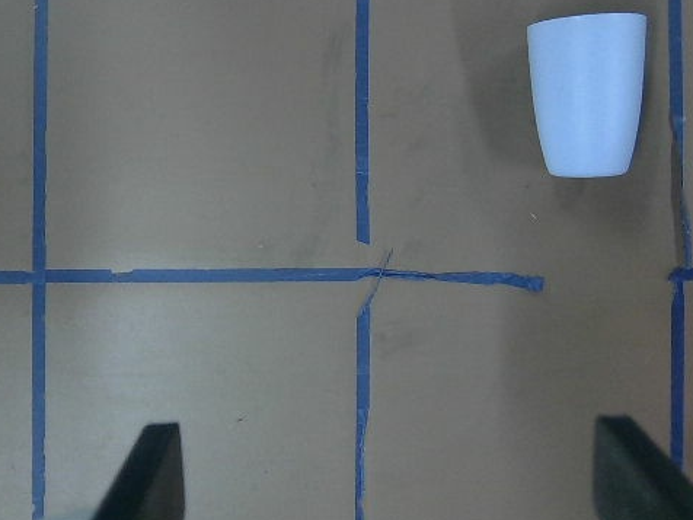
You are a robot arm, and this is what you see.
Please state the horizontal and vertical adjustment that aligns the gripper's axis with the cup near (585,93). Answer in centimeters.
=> right 15.4; up 9.2
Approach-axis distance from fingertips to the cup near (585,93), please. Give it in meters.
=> 0.303
